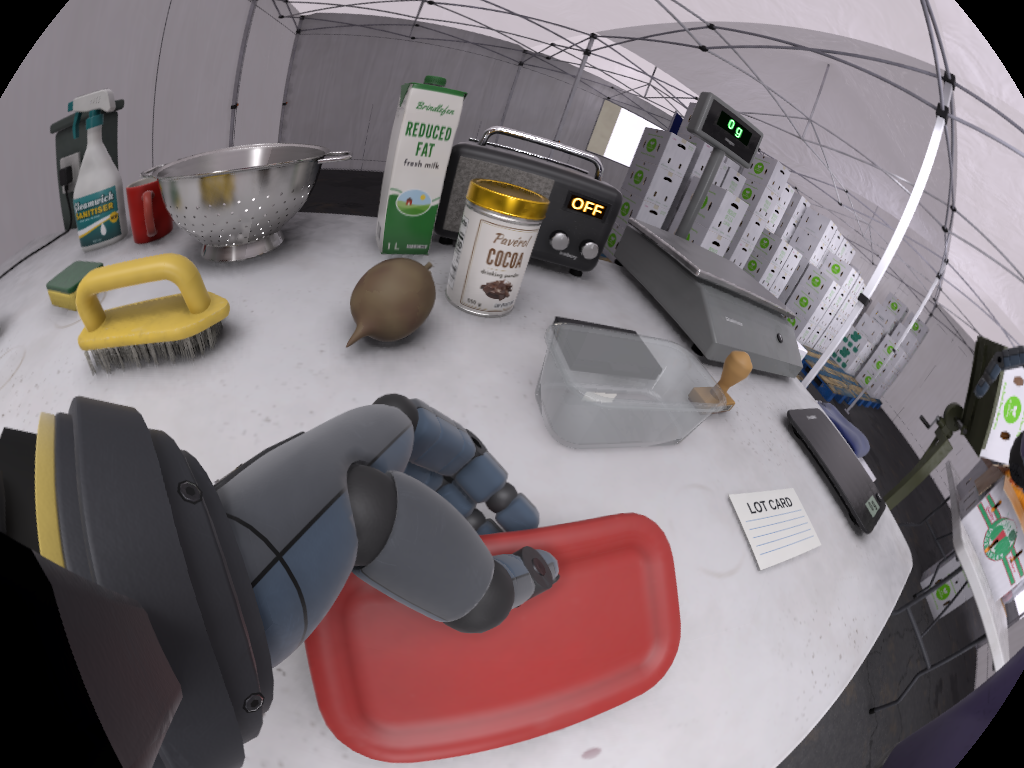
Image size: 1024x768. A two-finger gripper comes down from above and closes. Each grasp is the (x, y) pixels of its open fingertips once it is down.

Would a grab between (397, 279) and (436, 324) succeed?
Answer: Yes

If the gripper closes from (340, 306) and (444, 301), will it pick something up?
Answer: Yes

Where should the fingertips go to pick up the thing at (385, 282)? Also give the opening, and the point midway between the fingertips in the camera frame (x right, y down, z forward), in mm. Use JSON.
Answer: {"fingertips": [[349, 291], [434, 314]], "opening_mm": 77, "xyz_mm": [-99, -66, 271]}

